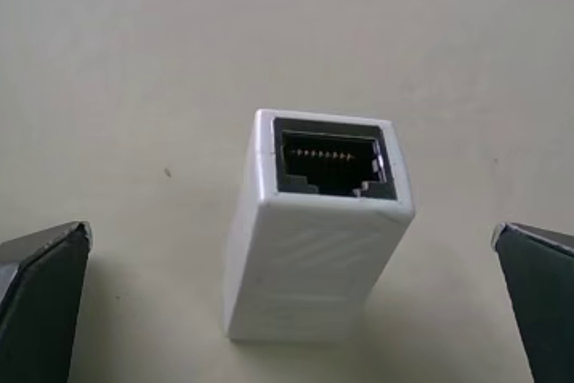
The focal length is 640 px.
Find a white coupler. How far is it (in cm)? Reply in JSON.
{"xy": [316, 228], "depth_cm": 8.5}
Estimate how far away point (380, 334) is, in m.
0.106
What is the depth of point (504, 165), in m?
0.138
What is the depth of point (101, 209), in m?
0.113
